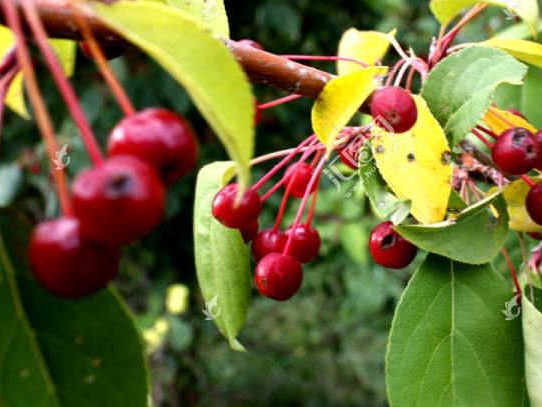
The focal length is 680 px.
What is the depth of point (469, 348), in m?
0.140
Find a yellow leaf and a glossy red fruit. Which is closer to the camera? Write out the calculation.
Yellow leaf: pixel (417, 165), depth: about 13.9 cm
Glossy red fruit: pixel (118, 201), depth: about 8.7 cm
Comparison: 8.7 < 13.9
Closer to the camera: glossy red fruit
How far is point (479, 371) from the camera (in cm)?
13.8
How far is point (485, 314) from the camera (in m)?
0.143
